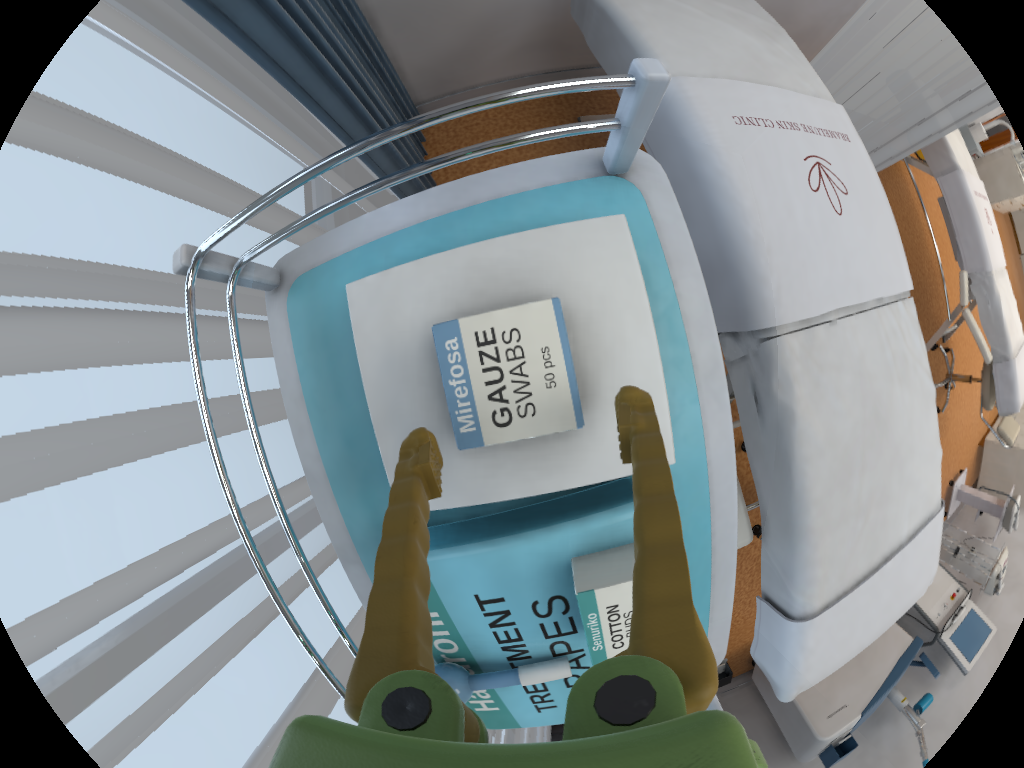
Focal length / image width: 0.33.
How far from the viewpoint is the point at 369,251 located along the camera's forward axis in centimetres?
28.4

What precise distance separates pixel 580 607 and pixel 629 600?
33 mm

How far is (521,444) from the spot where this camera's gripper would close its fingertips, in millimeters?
58

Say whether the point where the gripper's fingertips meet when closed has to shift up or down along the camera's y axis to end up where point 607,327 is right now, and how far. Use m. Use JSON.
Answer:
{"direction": "up", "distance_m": 0.061}

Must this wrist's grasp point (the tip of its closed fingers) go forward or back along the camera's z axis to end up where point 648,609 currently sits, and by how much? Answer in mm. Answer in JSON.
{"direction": "back", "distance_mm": 122}

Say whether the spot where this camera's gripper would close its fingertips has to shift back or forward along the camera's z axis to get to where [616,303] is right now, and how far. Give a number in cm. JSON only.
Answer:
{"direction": "forward", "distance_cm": 4.2}

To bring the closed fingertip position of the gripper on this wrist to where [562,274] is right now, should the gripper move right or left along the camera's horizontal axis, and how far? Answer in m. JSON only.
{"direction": "right", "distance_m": 0.026}

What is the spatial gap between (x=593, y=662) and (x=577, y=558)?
8.9 centimetres

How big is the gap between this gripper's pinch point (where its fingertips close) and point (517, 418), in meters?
0.019

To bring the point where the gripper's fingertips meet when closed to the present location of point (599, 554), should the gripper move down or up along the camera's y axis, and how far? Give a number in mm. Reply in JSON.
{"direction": "down", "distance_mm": 102}

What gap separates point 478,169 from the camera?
3.748 feet

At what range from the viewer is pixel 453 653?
24.9 cm

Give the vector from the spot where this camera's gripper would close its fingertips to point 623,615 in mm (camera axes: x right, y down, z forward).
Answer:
(68, 134, 13)

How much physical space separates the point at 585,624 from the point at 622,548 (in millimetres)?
63

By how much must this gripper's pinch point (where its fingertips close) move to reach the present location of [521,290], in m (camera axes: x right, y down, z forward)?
(-0.001, -0.085, 0.046)

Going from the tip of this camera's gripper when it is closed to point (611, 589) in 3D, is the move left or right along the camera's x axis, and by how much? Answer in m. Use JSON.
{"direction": "right", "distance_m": 0.056}

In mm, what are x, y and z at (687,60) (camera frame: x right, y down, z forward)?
(369, -679, 409)

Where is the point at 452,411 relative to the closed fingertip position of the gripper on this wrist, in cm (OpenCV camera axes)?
(-4.1, -0.8, 2.1)

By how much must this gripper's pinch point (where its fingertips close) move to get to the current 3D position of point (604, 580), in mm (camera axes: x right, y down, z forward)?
(53, 105, 19)

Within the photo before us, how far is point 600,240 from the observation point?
0.211 m
